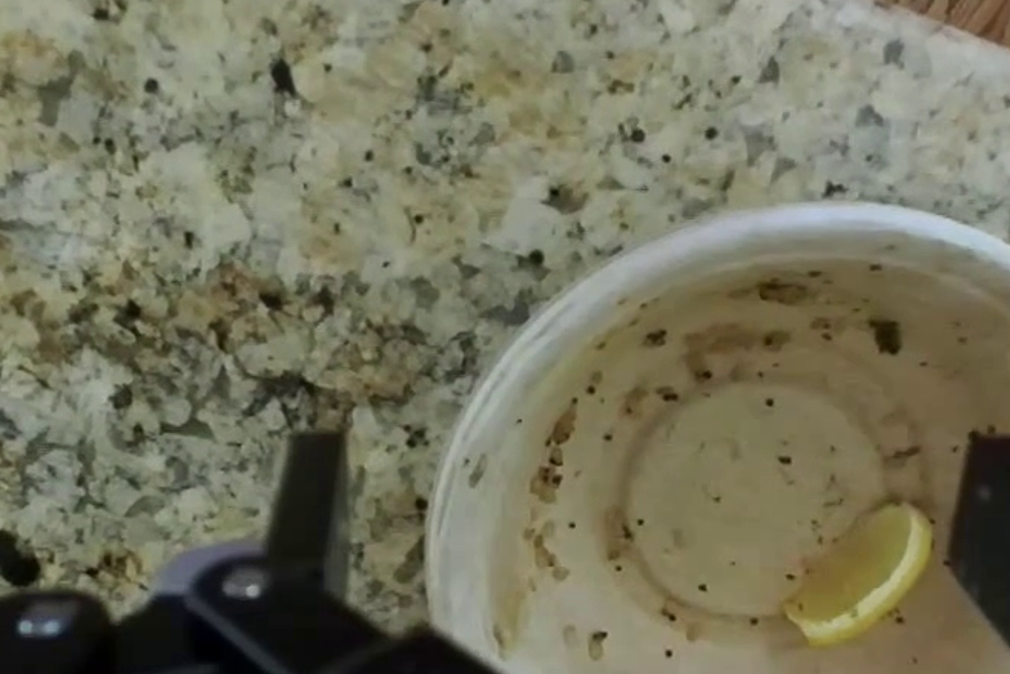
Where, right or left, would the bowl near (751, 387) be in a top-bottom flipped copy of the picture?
right

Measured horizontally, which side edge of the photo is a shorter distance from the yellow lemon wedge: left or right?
right

